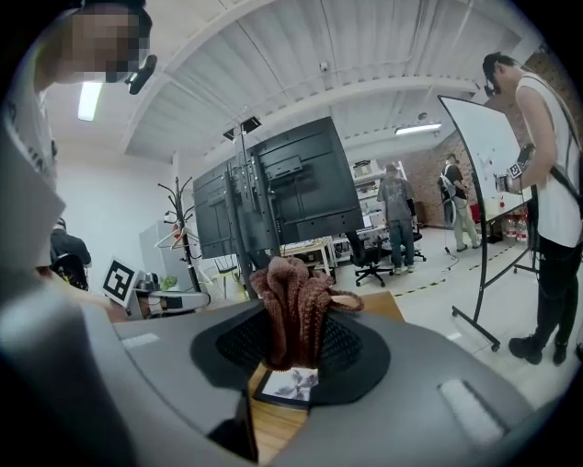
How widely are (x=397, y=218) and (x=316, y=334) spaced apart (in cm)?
235.5

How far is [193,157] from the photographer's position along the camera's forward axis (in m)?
2.222

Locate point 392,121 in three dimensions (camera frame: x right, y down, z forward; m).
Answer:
(2.191, -2.442, 2.121)

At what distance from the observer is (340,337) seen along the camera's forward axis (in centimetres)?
6.8

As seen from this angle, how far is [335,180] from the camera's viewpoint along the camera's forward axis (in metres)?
0.675

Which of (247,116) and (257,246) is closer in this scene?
(257,246)

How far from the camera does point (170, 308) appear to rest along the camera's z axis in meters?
0.170

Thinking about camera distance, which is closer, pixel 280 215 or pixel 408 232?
pixel 280 215

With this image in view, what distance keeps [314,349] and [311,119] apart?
2.927m

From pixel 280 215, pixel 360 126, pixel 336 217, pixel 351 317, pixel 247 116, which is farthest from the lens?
pixel 360 126

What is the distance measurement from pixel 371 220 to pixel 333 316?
10.185 ft

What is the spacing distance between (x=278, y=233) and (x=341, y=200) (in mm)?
379

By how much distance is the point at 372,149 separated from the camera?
2761mm

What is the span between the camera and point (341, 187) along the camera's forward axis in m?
0.667

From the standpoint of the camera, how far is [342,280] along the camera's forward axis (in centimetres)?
231.8

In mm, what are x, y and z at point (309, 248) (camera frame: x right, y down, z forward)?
(299, 246, 2298)

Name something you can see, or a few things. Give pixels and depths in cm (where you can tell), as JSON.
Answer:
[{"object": "cloth", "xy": [293, 308], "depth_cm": 9.0}, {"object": "whiteboard", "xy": [483, 154]}]

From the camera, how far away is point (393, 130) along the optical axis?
237.9cm
